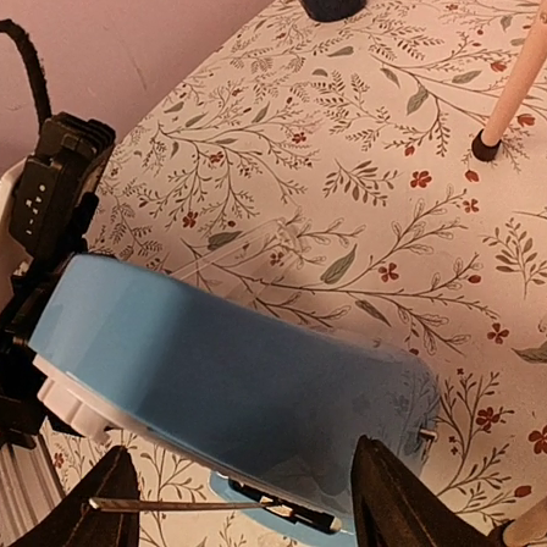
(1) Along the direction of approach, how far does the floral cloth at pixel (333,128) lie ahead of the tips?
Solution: 30.9 cm
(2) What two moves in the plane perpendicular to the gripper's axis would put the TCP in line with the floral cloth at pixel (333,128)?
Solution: right by 8.5 cm, up by 3.5 cm
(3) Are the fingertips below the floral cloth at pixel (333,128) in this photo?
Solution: yes
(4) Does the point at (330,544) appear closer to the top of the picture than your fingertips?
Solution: no
